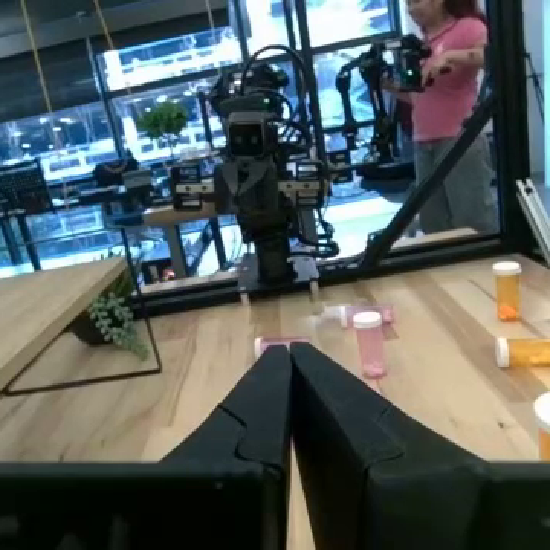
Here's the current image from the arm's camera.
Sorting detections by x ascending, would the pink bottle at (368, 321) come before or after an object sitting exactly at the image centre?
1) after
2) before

1

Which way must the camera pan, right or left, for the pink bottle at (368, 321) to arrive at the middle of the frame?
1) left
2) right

2

